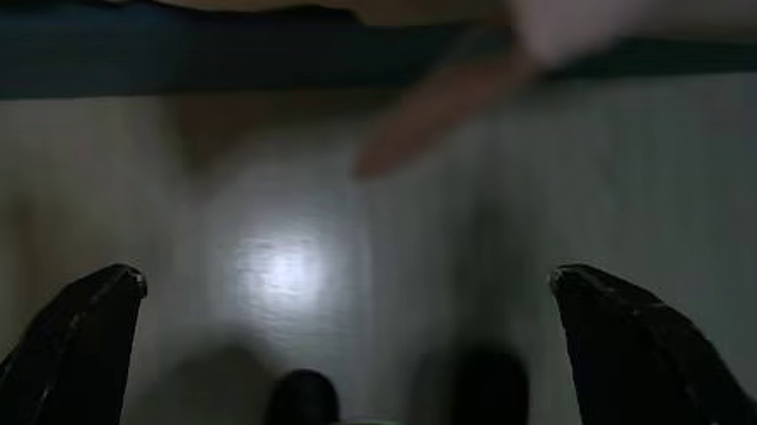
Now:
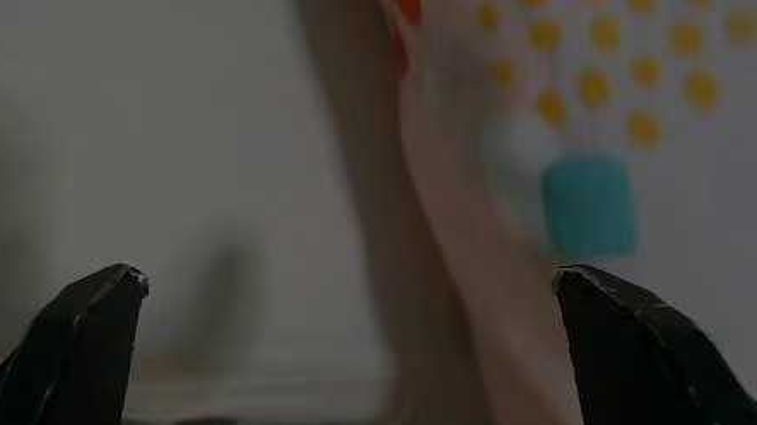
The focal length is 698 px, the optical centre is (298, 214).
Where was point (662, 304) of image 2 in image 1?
on the gripper
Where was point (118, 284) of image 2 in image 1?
on the gripper
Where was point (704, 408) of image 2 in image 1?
on the gripper
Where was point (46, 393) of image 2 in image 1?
on the gripper
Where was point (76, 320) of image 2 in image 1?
on the gripper
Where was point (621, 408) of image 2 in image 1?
on the gripper
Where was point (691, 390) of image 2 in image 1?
on the gripper
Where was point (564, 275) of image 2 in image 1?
on the gripper
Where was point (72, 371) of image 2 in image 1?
on the gripper
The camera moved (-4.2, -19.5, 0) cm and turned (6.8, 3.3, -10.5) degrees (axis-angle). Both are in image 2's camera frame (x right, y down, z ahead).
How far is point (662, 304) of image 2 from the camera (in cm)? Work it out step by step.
Same point in image 1: it moves with the camera, so can't triangulate
Depth by eye ≈ 9.0 cm
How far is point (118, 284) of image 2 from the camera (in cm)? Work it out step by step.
Same point in image 1: it moves with the camera, so can't triangulate
Depth by eye ≈ 9.9 cm
